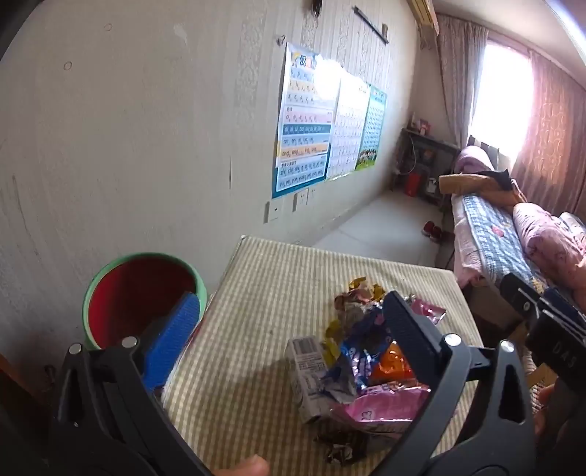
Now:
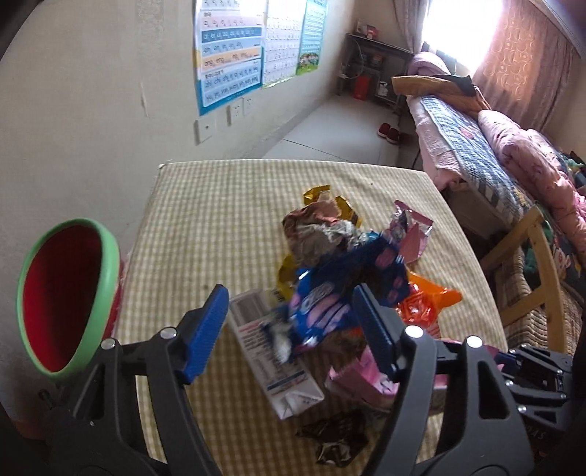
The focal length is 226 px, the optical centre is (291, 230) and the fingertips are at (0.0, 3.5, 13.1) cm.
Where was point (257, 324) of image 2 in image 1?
[309, 355]
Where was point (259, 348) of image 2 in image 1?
[307, 370]
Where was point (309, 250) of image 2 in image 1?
[350, 318]
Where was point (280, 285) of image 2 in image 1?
[325, 339]
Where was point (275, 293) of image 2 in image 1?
[321, 344]
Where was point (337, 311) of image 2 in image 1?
[367, 358]
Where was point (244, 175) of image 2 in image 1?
[308, 260]
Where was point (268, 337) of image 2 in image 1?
[315, 364]
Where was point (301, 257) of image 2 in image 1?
[344, 322]
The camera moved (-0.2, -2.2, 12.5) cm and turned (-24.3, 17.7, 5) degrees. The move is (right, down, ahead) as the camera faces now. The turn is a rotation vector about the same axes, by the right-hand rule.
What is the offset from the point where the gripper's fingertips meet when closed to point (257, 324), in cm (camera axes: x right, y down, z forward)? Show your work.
Same point in image 1: (309, 355)
Lens distortion: too large to triangulate
Depth by eye ~ 16.6 cm
Right of the camera ~ -2.7 cm
Down from the camera ~ 7.4 cm
Offset = (right, down, depth) - fingertips = (-2.7, 7.4, 16.6) - (0.0, 3.5, 13.1) = (-2.7, 3.9, 3.5) cm
Between the fingers? no
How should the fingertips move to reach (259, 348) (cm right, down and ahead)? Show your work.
Same point in image 1: (307, 370)
Lens distortion: too large to triangulate
Depth by eye ~ 15.3 cm
Right of the camera ~ -2.4 cm
Down from the camera ~ 9.0 cm
Offset = (right, down, depth) - fingertips = (-2.4, 9.0, 15.3) - (0.0, 3.5, 13.1) = (-2.4, 5.5, 2.2) cm
Between the fingers? no
